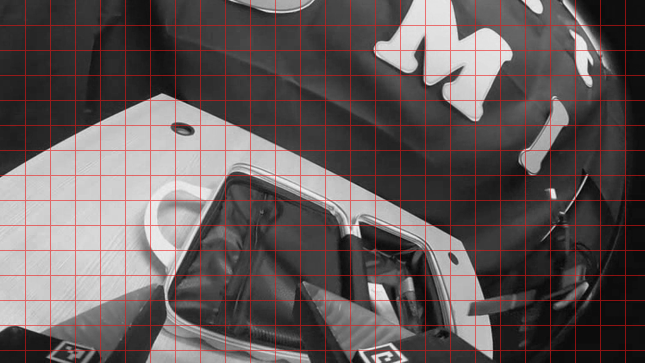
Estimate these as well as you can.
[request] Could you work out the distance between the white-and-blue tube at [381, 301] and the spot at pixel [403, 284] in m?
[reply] 0.078
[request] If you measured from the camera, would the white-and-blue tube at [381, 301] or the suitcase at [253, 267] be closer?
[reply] suitcase
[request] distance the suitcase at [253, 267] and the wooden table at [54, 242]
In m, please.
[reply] 0.225
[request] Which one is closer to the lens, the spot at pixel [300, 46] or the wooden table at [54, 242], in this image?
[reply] wooden table at [54, 242]
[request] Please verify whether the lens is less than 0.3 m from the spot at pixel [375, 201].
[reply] No.
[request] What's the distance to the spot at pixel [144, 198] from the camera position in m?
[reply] 0.294
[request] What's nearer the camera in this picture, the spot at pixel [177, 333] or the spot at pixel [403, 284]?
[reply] spot at pixel [177, 333]
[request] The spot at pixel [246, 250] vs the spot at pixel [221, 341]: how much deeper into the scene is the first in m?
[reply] 0.106
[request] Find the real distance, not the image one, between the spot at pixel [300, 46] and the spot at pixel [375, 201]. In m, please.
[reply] 0.476
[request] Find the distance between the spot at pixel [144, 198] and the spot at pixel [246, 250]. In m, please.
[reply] 0.160
